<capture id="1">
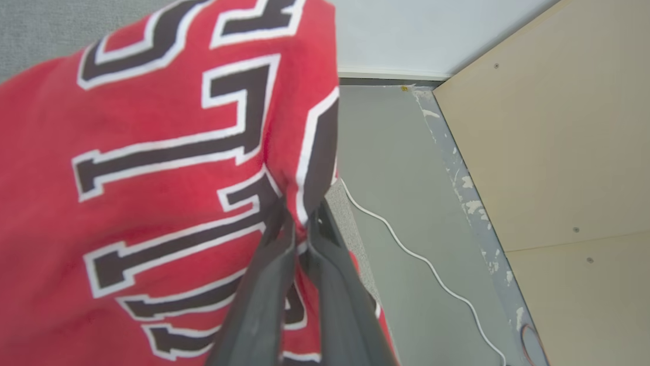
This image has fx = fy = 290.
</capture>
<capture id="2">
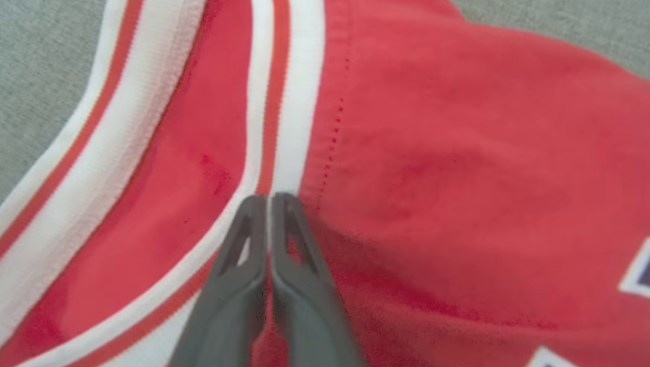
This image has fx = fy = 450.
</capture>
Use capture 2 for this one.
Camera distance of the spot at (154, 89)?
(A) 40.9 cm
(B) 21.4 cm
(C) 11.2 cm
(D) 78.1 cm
C

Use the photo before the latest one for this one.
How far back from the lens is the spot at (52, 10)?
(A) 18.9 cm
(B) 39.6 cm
A

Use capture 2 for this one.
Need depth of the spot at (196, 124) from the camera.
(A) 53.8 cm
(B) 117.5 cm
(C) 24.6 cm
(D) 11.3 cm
D

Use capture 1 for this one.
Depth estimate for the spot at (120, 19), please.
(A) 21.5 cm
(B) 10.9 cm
A

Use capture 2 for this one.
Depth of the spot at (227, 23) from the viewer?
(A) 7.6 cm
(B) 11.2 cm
B

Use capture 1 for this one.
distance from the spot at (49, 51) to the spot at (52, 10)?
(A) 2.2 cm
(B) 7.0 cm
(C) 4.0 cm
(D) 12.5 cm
C

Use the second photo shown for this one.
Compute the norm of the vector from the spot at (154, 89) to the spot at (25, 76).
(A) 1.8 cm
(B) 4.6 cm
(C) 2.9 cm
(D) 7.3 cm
D

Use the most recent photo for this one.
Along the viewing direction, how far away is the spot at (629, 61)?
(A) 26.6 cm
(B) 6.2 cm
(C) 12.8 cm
C

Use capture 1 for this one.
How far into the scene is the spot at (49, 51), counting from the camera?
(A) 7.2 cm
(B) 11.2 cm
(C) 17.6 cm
C

